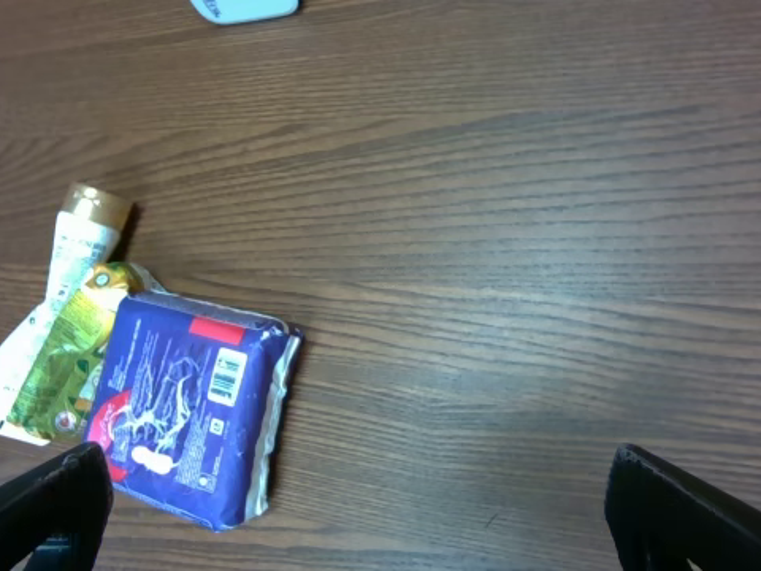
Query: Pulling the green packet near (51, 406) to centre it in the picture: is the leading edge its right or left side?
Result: right
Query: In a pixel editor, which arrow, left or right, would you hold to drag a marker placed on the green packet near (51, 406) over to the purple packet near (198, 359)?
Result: right
